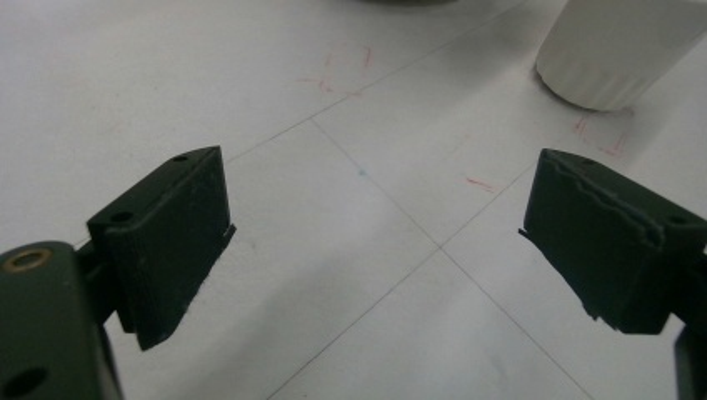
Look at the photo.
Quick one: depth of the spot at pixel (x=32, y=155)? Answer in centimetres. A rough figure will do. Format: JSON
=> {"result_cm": 16}
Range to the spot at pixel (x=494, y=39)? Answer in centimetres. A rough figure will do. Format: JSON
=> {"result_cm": 24}
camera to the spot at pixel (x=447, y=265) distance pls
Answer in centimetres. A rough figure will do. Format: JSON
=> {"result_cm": 15}
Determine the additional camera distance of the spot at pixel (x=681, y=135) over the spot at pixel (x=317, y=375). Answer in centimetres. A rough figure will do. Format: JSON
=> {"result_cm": 8}
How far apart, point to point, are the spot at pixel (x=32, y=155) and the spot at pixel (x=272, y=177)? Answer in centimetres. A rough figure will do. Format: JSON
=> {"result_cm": 11}
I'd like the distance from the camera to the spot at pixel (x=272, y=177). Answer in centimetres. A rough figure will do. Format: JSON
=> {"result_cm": 17}
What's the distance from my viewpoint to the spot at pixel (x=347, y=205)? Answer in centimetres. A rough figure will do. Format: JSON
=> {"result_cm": 16}
